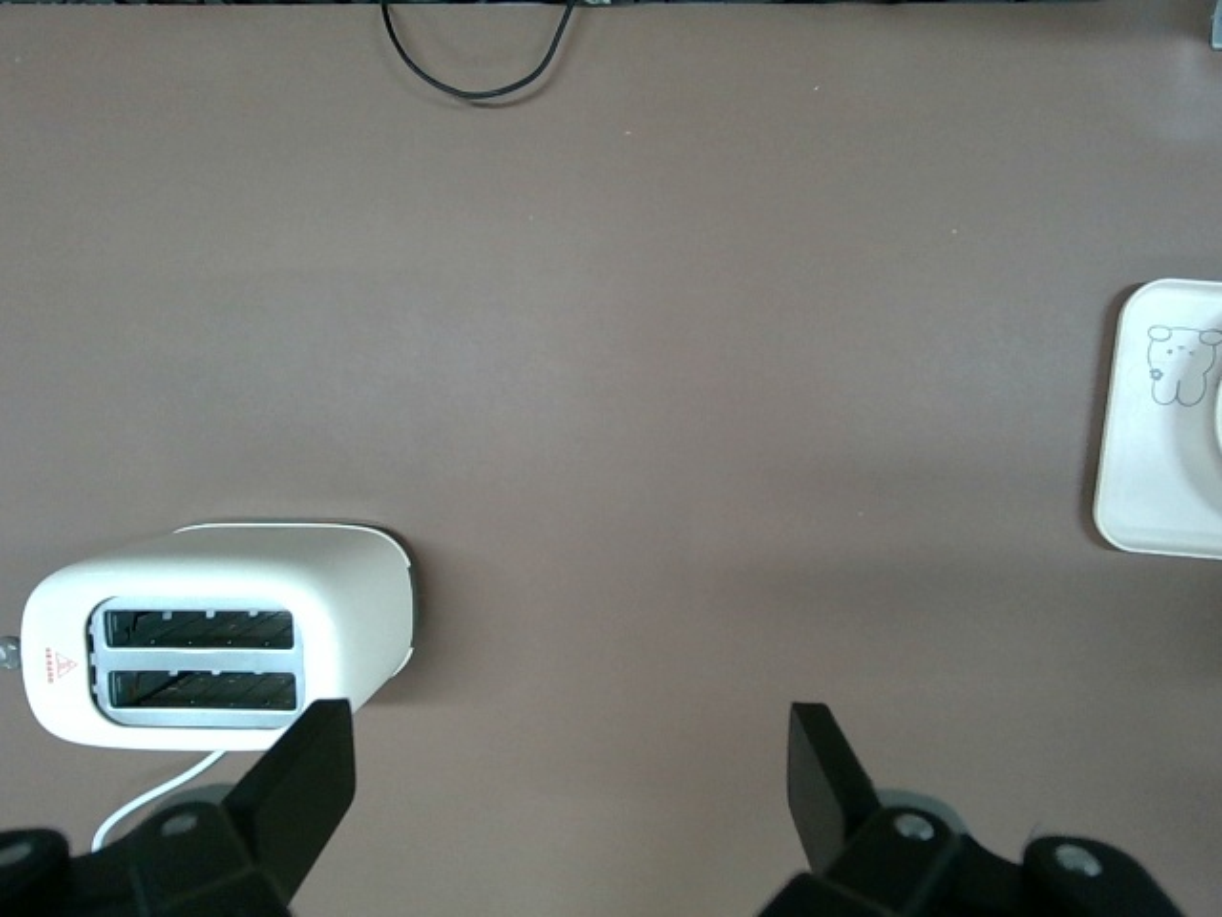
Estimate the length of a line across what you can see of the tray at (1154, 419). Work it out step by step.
True size: about 22.4 cm
Edge pixels: (1157, 281), (1157, 554)
Apparent size = 554 - 281 = 273 px
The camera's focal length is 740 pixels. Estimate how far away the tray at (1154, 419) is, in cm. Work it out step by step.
Distance = focal length * true size / apparent size = 740 * 22.4 / 273 = 60.7 cm
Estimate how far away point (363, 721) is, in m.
0.645
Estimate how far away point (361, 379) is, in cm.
62.5
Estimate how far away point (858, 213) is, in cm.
60.3
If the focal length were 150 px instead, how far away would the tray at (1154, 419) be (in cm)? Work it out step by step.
Distance = focal length * true size / apparent size = 150 * 22.4 / 273 = 12.3 cm
